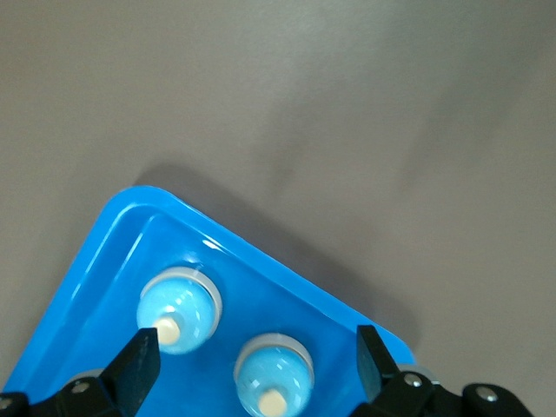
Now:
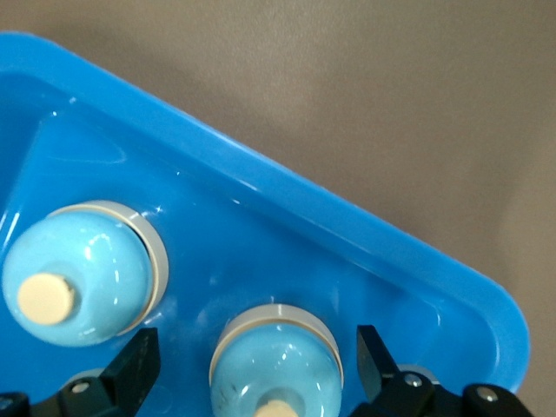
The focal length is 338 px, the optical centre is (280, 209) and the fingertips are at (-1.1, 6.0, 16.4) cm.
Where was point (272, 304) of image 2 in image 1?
[274, 332]
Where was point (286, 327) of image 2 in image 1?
[281, 349]
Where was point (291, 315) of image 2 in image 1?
[285, 342]
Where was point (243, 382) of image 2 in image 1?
[256, 379]
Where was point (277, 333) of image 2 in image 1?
[276, 352]
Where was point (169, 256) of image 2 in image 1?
[222, 298]
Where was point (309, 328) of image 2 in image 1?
[295, 351]
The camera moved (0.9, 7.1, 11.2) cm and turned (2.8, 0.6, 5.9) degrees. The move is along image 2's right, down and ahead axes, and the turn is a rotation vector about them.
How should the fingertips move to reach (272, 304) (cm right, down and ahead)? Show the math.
Same point in image 1: (274, 332)
Lens distortion: small
Corrected for the turn = (274, 332) rotated by (-2.8, -0.6, -5.9) degrees = (284, 351)
Parallax in y = 351 - 304 = 47 px
Pixels from centre = 351 - 209 = 142 px
Depth = (focal length * move down - pixels from centre * move ahead) / parallax = (338 * 7.1 - 142 * 11.2) / 47 = (2399.8 - 1590.4) / 47 = 809.4 / 47 = 17.2 cm
Right of the camera = (x - centre x) * depth / focal length = (272 - 280) * 17.2 / 338 = -0.4 cm
Down from the camera = (y - centre y) * depth / focal length = (304 - 209) * 17.2 / 338 = 4.8 cm
Offset = (right, down, depth) - fingertips = (-0.4, 4.8, 17.2) - (-1.1, 6.0, 16.4) = (0.7, -1.2, 0.8) cm
Between the fingers? maybe
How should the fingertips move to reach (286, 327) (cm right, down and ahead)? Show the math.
Same point in image 1: (281, 349)
Lens distortion: small
Corrected for the turn = (281, 349) rotated by (-2.8, -0.6, -5.9) degrees = (293, 368)
Parallax in y = 368 - 327 = 41 px
Pixels from centre = 368 - 209 = 159 px
Depth = (focal length * move down - pixels from centre * move ahead) / parallax = (338 * 7.1 - 159 * 11.2) / 41 = (2399.8 - 1780.8) / 41 = 619 / 41 = 15.1 cm
Right of the camera = (x - centre x) * depth / focal length = (286 - 280) * 15.1 / 338 = 0.3 cm
Down from the camera = (y - centre y) * depth / focal length = (327 - 209) * 15.1 / 338 = 5.3 cm
Offset = (right, down, depth) - fingertips = (0.3, 5.3, 15.1) - (-1.1, 6.0, 16.4) = (1.4, -0.7, -1.3) cm
Between the fingers? yes
